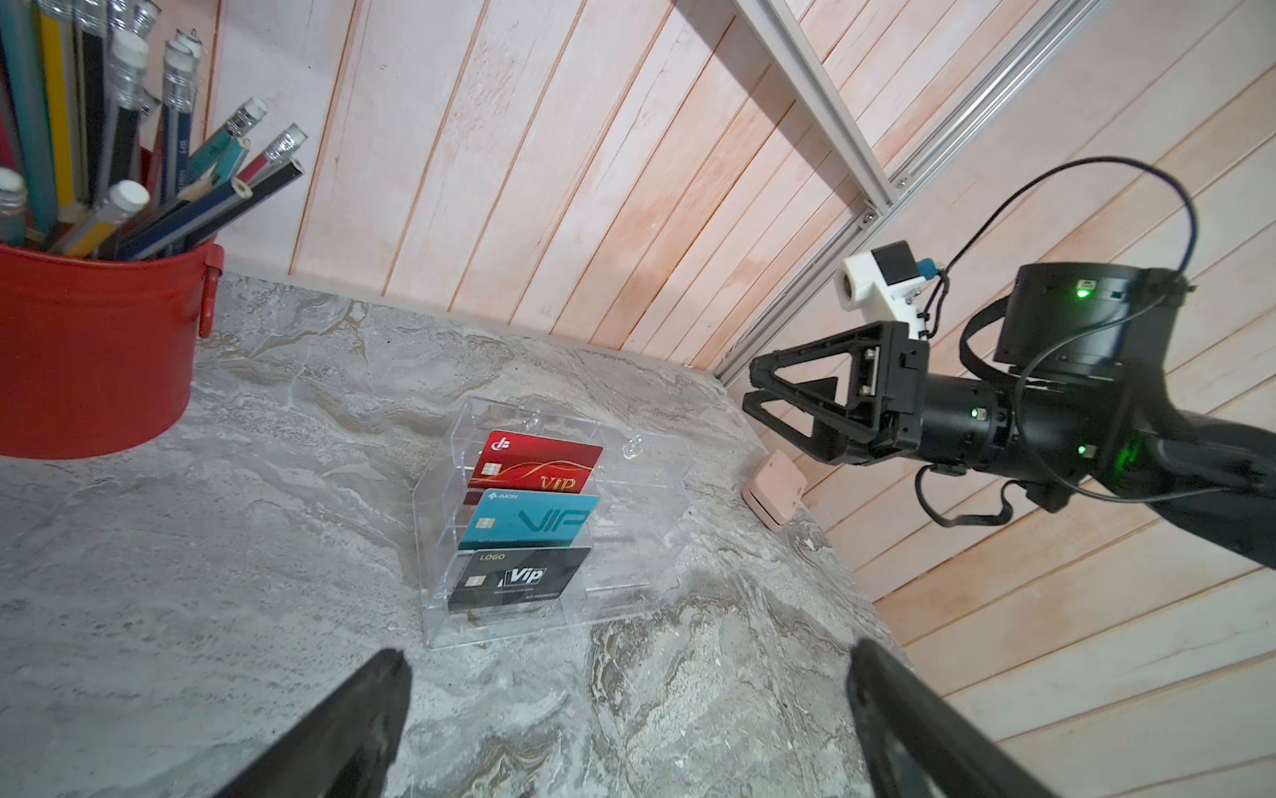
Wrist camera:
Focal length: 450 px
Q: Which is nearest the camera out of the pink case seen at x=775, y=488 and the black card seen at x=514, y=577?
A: The black card.
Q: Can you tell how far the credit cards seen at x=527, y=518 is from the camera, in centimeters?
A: 28.6 cm.
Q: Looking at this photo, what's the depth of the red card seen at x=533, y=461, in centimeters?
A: 28.6 cm.
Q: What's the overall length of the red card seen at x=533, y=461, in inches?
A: 3.2 in.
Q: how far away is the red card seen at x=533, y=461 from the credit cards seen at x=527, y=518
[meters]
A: 0.034 m.
